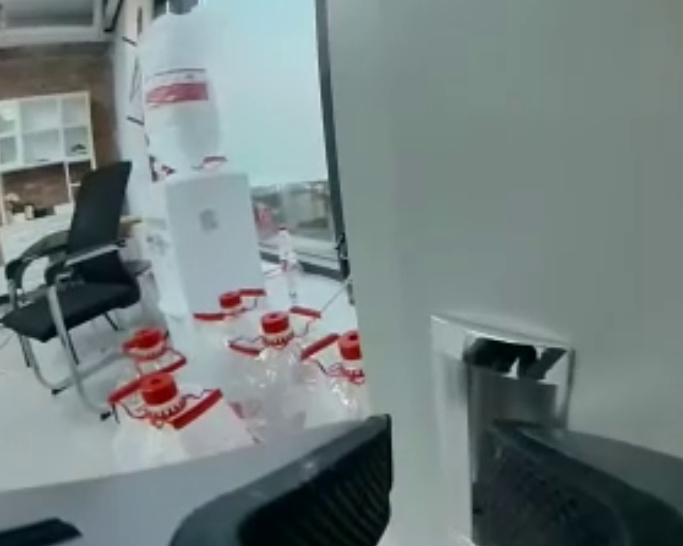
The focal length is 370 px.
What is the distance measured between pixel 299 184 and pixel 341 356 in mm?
1139

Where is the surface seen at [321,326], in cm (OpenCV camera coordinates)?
(-5.1, 13.7, 95.4)

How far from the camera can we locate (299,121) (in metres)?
1.550

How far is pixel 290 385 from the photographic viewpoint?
32.23 inches

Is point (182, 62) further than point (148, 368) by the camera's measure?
Yes

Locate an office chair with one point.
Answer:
(74, 280)

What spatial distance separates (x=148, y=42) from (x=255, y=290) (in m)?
0.867

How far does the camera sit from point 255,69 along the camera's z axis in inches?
68.95

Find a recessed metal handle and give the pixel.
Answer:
(507, 373)

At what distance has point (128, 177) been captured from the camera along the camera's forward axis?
5.278 ft

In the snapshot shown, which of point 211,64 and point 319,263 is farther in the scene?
point 319,263

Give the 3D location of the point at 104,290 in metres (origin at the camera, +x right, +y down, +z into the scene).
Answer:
(-1.087, 0.091, 1.637)

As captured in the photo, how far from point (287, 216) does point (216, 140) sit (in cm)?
72.8

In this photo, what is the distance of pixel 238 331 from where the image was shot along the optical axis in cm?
100.3

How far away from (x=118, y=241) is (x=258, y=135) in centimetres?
83.9

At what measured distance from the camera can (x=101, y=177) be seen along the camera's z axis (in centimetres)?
168.7

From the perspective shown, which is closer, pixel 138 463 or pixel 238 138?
pixel 138 463

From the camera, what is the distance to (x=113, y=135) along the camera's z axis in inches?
150.76

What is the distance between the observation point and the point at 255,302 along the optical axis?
117.6cm
